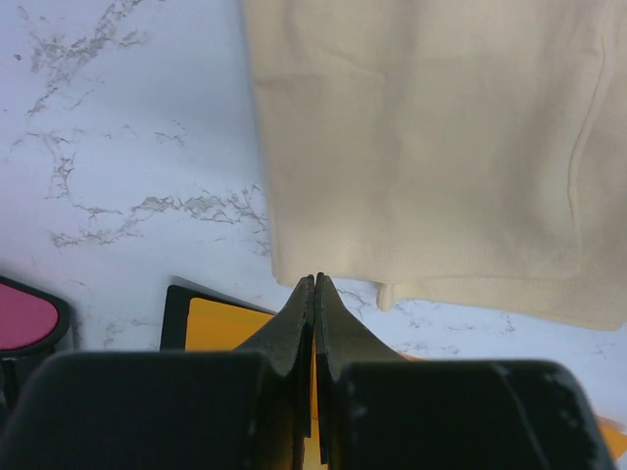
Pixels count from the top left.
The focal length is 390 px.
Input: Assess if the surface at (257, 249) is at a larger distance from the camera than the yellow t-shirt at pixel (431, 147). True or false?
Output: true
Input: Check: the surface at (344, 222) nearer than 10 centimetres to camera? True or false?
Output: false
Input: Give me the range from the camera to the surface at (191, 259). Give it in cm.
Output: 26.5 centimetres
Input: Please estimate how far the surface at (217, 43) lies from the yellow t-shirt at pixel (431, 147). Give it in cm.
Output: 12.0 centimetres
